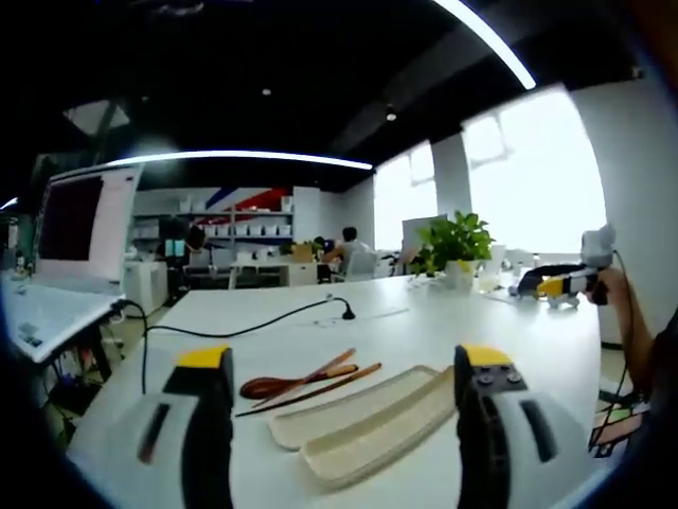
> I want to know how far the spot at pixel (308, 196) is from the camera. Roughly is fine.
Approximately 535 centimeters.
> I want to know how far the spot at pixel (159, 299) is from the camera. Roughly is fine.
Approximately 246 centimeters.
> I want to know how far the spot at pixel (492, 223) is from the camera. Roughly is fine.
Approximately 229 centimeters.
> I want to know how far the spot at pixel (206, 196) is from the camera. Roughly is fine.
Approximately 429 centimeters.
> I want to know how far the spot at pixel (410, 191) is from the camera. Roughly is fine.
Approximately 363 centimeters.
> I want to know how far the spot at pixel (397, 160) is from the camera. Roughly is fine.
Approximately 386 centimeters.
